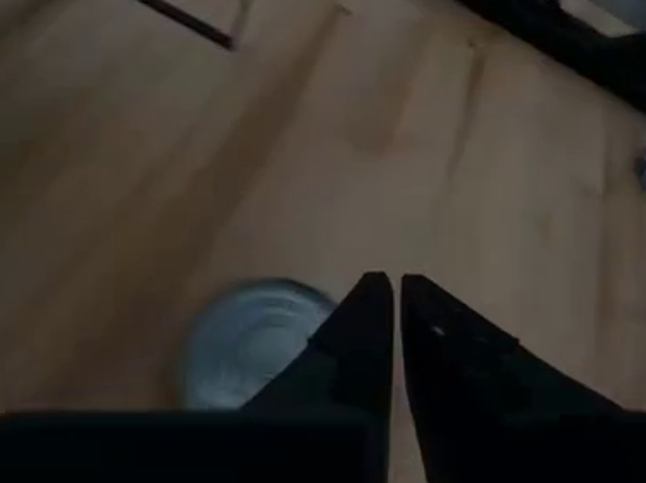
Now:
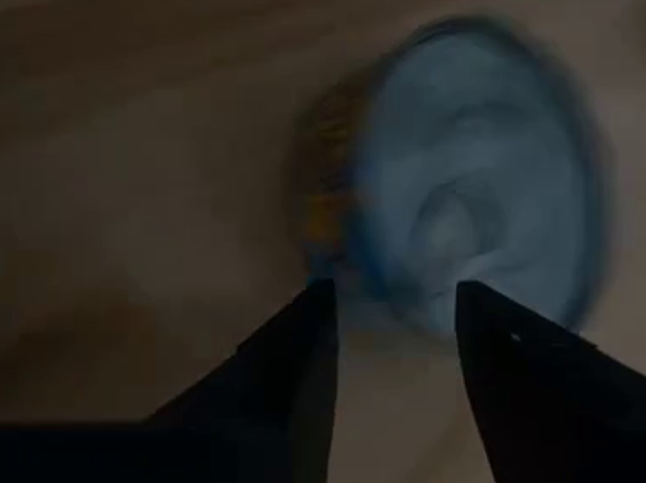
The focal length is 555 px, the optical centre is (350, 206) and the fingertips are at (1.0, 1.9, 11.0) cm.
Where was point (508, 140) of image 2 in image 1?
[271, 329]
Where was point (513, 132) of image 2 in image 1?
[273, 325]
